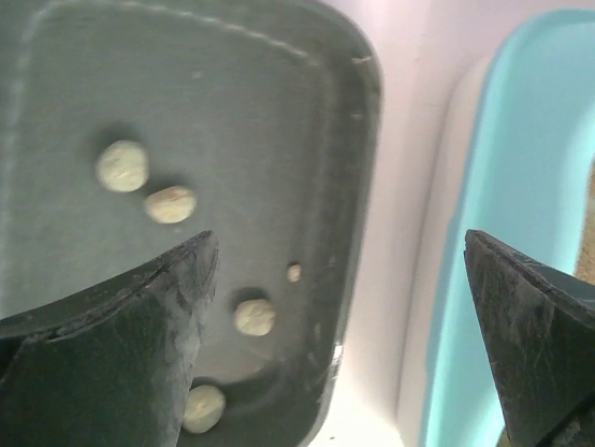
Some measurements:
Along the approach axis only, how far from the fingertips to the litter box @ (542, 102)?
13.9cm
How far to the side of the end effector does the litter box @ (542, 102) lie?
right 13.3cm
